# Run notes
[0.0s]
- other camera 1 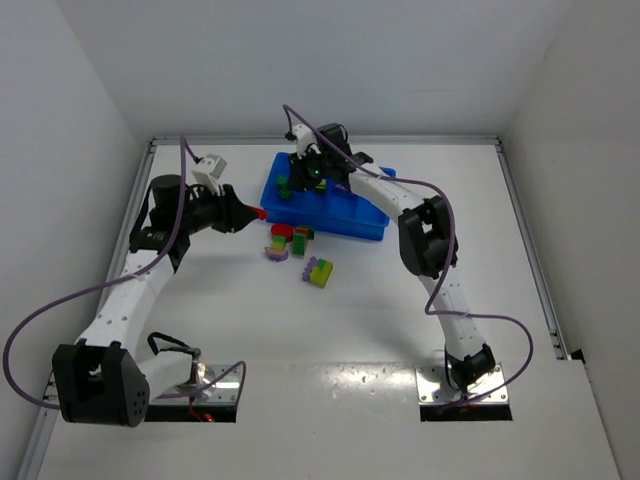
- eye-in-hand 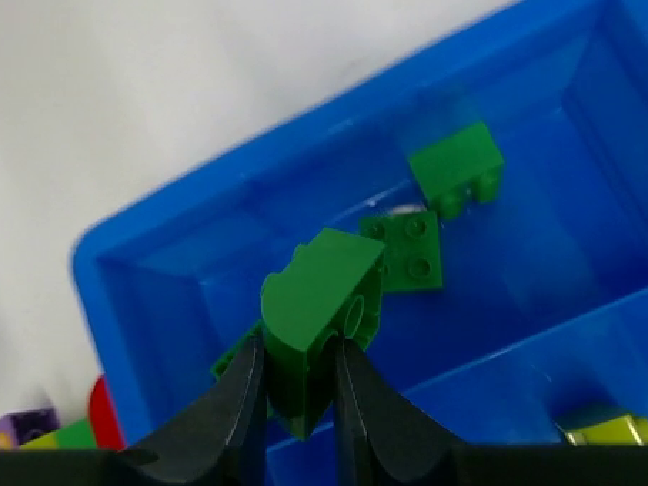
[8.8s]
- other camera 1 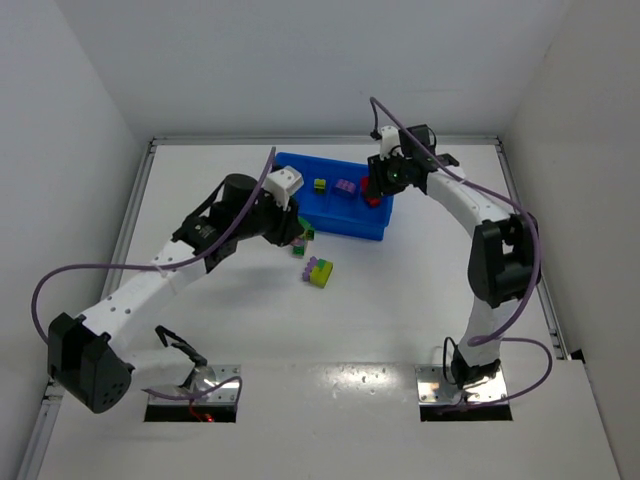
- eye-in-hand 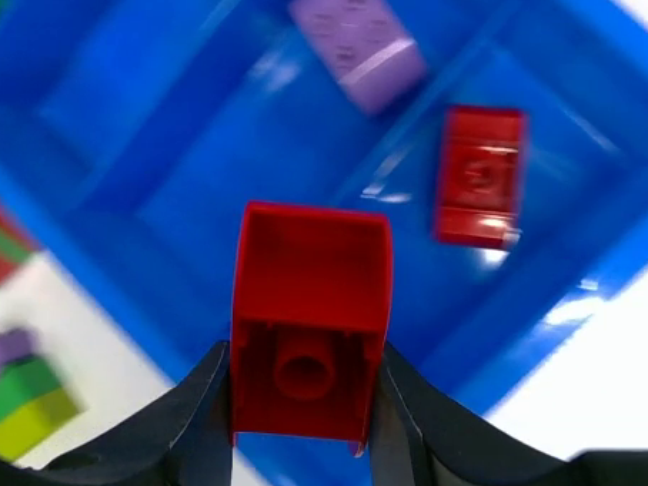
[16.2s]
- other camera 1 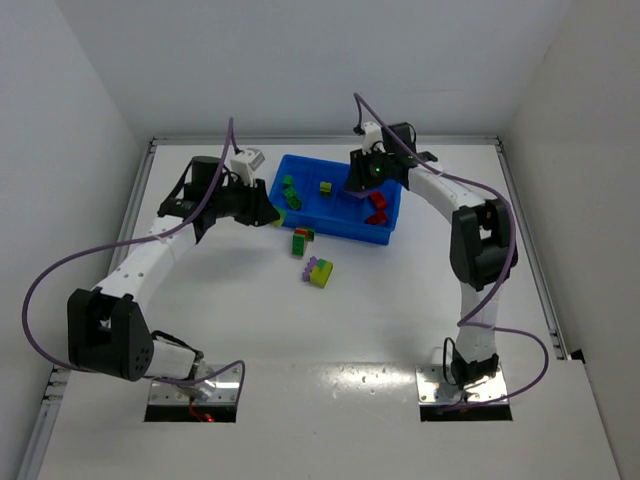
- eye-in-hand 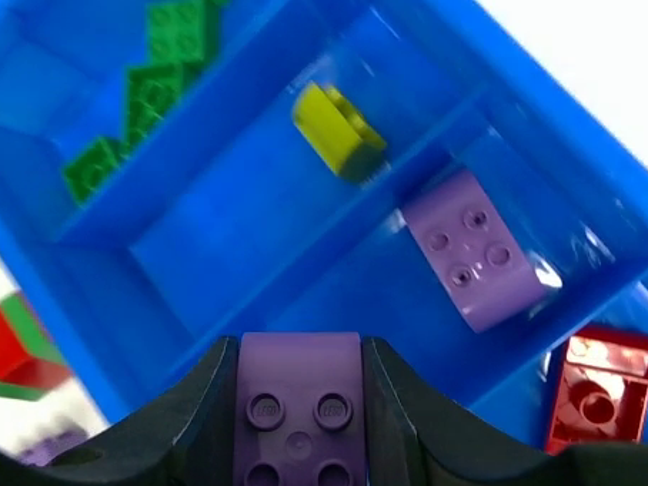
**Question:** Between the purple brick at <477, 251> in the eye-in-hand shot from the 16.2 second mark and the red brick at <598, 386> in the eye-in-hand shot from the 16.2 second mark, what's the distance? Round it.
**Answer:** Going straight from the purple brick at <477, 251> in the eye-in-hand shot from the 16.2 second mark to the red brick at <598, 386> in the eye-in-hand shot from the 16.2 second mark covers 3 in.

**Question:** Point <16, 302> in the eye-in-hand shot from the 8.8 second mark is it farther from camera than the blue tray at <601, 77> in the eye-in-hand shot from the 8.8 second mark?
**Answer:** Yes.

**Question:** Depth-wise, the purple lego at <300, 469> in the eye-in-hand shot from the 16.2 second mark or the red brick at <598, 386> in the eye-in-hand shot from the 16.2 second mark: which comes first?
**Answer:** In the comparison between the purple lego at <300, 469> in the eye-in-hand shot from the 16.2 second mark and the red brick at <598, 386> in the eye-in-hand shot from the 16.2 second mark, the closer to the camera is the purple lego.

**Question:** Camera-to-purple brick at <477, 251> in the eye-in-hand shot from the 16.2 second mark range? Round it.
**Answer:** Along the camera's viewing axis, the purple brick at <477, 251> in the eye-in-hand shot from the 16.2 second mark is 8 in out.

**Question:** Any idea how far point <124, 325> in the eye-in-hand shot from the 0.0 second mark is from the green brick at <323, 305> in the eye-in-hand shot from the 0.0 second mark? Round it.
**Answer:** Measured in 3D, the distance from point <124, 325> in the eye-in-hand shot from the 0.0 second mark to the green brick at <323, 305> in the eye-in-hand shot from the 0.0 second mark is 3 in.

